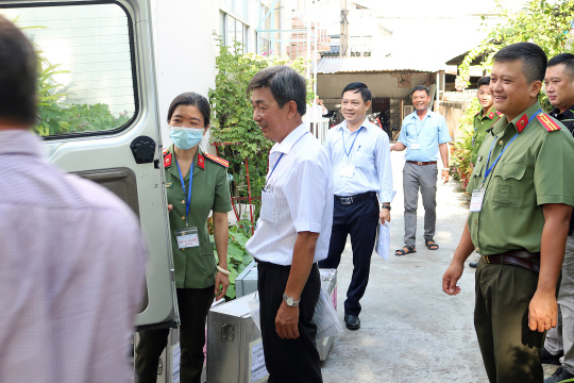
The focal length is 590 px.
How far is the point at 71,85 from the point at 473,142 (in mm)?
5640

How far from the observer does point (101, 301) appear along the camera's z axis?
1.02 m

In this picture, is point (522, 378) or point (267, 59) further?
point (267, 59)

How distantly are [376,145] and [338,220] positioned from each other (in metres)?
0.74

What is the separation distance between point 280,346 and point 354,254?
242cm

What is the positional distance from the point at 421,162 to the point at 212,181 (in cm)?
453

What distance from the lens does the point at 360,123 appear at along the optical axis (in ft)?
16.8

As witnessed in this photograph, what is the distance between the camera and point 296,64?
9004mm

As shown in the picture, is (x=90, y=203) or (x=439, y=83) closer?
(x=90, y=203)

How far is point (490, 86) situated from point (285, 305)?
130cm

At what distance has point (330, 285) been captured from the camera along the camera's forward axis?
13.3 feet

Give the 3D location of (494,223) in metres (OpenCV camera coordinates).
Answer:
(0.88, 0.14, 2.49)

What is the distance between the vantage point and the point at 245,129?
292 inches

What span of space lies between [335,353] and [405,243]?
3.21m

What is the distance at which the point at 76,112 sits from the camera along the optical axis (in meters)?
2.73

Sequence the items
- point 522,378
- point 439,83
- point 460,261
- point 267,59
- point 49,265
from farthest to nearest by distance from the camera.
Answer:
point 439,83 > point 267,59 > point 460,261 > point 522,378 > point 49,265

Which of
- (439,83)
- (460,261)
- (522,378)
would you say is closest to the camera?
(522,378)

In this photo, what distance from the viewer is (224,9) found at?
28.4ft

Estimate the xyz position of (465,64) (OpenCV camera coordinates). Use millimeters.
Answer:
(2898, -2068, 9603)

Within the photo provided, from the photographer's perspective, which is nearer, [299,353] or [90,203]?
[90,203]

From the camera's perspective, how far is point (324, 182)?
250 cm

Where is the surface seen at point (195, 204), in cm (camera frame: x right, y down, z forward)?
(-49, 7, 314)

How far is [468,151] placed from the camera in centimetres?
1136
